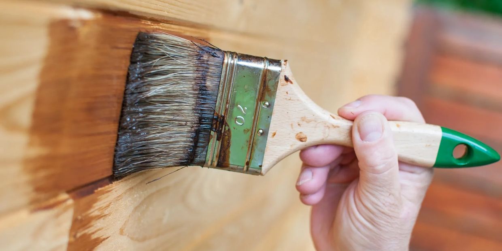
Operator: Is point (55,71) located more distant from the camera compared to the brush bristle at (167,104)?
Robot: no
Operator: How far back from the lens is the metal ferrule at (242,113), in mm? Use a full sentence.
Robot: The camera is separated from the metal ferrule at (242,113) by 374 millimeters.
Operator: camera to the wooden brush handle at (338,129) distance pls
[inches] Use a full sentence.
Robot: The camera sees the wooden brush handle at (338,129) at a depth of 15.9 inches.
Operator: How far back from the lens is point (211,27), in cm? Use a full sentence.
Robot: The distance between the lens and point (211,27) is 40.8 centimeters.
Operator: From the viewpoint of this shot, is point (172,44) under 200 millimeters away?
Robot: no
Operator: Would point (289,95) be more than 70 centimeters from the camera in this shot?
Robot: no
